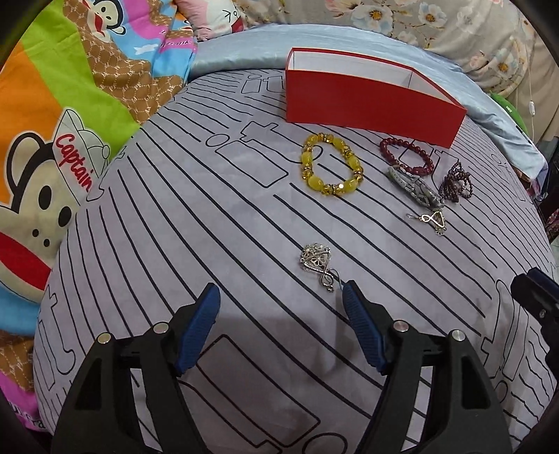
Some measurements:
is the spot at [241, 176] behind the small silver filigree charm at [316, 260] depth-wise
(Y/N) Y.
depth from camera for the spot at [370, 75] 289 mm.
I'd like to know the distance between the small silver filigree charm at [316, 260] and the spot at [310, 355]. 60 mm.
Depth order question: does the spot at [443, 263] come after the spot at [310, 355] going away from the camera? (Y/N) Y.
is the spot at [262, 393] behind the spot at [125, 314] depth-wise
(Y/N) N.
